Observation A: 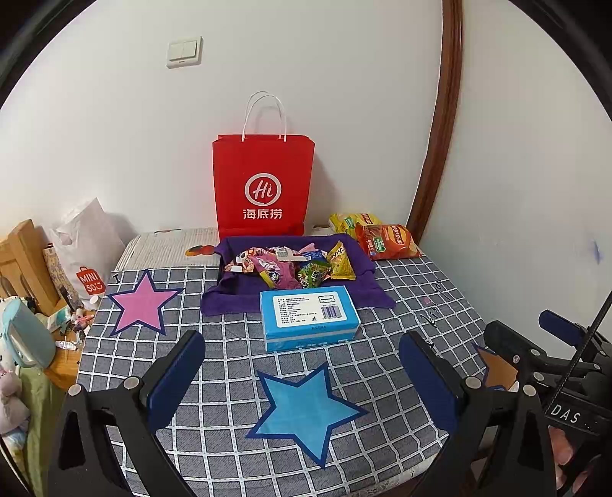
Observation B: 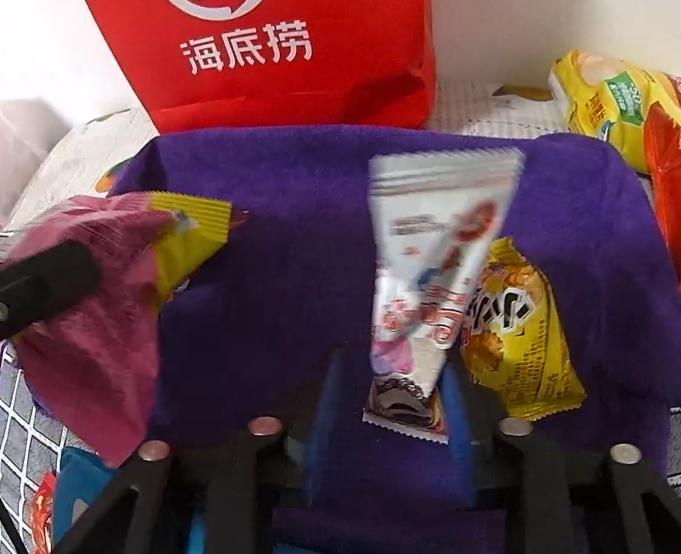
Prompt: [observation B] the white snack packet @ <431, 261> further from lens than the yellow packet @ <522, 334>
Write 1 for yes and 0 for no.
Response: 0

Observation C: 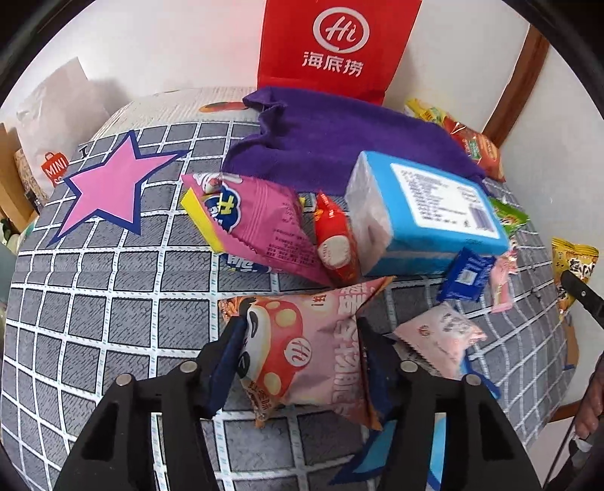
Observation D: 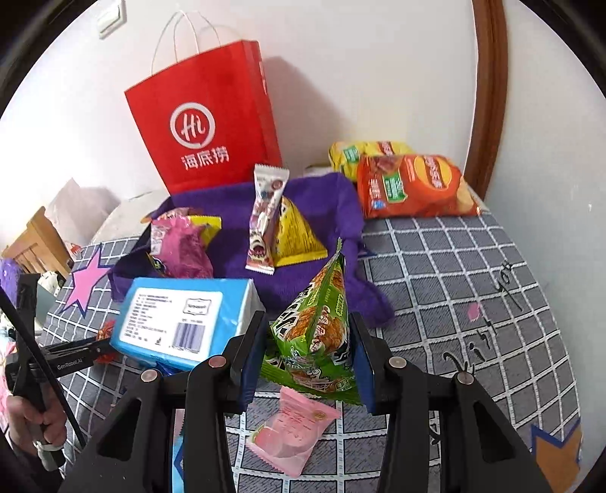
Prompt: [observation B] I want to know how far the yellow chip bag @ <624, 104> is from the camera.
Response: approx. 167 millimeters

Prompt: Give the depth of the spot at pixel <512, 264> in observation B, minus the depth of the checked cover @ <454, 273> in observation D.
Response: -126 millimeters

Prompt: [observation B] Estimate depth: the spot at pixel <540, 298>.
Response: approx. 106 millimeters

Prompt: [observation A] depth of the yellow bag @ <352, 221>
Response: approx. 656 millimeters

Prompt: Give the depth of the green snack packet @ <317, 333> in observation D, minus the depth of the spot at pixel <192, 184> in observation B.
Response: -162 millimeters

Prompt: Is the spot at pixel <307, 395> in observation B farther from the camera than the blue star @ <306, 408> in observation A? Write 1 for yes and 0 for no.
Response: 0

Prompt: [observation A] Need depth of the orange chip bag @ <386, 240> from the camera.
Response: approx. 601 millimeters

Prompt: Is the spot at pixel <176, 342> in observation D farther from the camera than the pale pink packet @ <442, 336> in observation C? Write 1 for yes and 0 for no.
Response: 1

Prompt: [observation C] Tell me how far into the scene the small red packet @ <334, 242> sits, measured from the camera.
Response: approx. 132 millimeters

